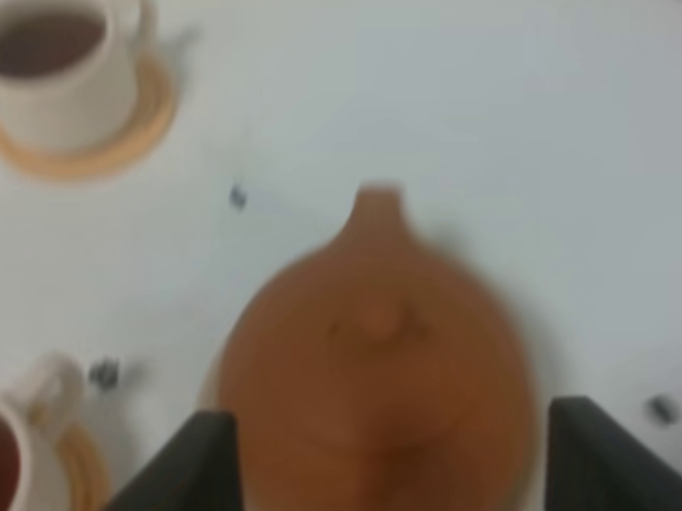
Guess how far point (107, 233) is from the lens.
30.0 cm

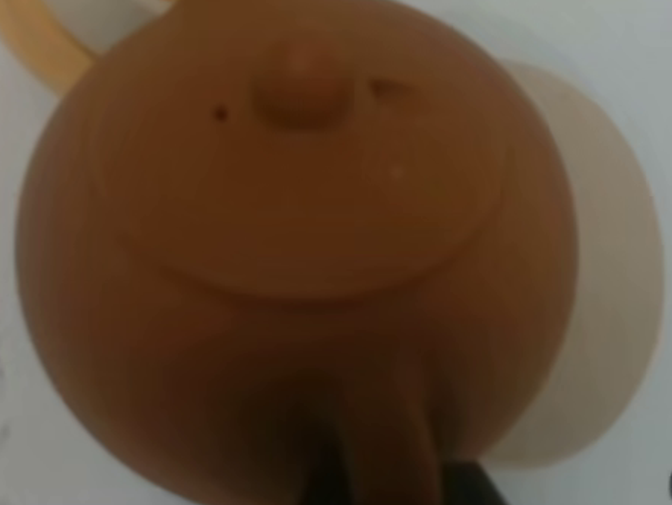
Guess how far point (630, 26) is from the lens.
29.1 cm

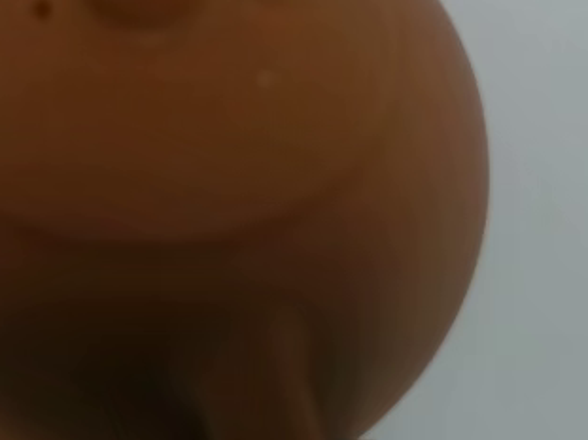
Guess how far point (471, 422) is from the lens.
32.7 cm

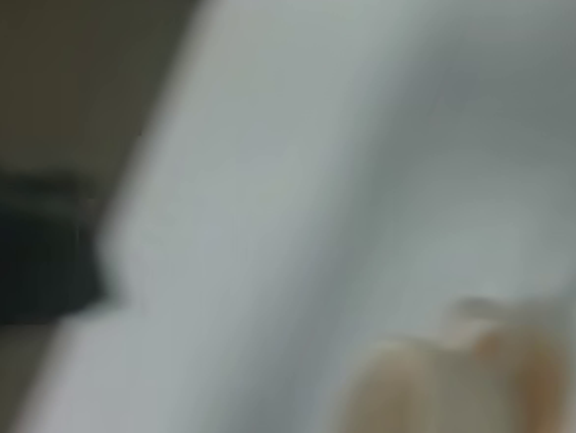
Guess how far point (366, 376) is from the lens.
38.5 cm

